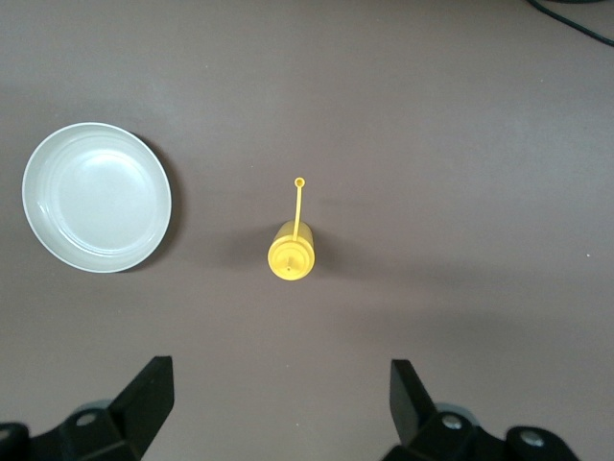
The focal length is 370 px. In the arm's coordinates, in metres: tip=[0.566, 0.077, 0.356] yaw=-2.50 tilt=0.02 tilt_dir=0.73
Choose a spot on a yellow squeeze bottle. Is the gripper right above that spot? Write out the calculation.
Yellow squeeze bottle: pixel (291, 252)
Going straight down, the gripper lands at: (300, 267)
Gap right in the image: about -0.009 m
Gap up in the image: about 0.017 m
Image right, in the arm's axes = (cos(yaw), sin(yaw)) = (cos(-2.50), sin(-2.50)) = (-0.801, -0.598)
Image up, in the arm's axes = (-sin(yaw), cos(yaw)) = (0.598, -0.801)
Move = gap right * image right + gap up * image up = -0.009 * (-0.801, -0.598) + 0.017 * (0.598, -0.801) = (0.017, -0.008) m
Target = tip + move = (0.566, 0.077) + (0.017, -0.008) = (0.583, 0.069) m
Length of the move = sqrt(0.017^2 + (-0.008)^2) = 0.019 m
Lined up (within 0.02 m)? 0.019 < 0.02, so yes
